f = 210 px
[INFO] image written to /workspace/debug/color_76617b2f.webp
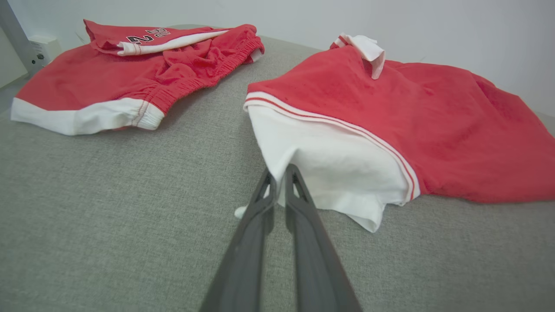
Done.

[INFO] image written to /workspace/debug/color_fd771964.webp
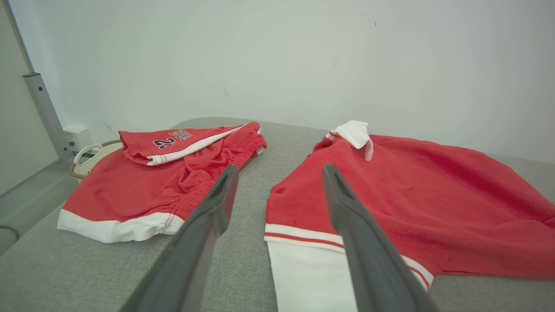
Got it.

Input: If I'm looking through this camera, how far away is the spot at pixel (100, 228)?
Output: 7.5 inches or so.
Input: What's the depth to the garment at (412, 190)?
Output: I'd say 10.6 inches.
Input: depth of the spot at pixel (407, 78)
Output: 21.7 inches from the camera.
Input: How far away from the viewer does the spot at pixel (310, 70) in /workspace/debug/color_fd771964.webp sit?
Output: It's roughly 22.6 inches from the lens.
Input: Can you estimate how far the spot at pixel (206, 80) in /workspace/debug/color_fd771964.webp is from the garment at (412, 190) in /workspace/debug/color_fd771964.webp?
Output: ~22.7 inches
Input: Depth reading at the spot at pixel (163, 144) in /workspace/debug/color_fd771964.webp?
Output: 13.1 inches or so.
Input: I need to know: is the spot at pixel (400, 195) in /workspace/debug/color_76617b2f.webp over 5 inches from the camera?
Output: Yes
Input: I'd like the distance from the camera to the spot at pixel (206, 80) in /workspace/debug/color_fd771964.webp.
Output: About 24.5 inches from the camera.
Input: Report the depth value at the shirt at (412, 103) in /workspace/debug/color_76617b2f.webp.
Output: Somewhere near 9.3 inches.
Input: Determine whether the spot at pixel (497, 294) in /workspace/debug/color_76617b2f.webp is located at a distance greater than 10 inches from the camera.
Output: No
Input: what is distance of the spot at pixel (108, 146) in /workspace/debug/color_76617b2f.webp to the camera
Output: Looks like 6.3 inches.
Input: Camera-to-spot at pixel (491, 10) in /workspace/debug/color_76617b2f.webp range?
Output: 17.7 inches, roughly.
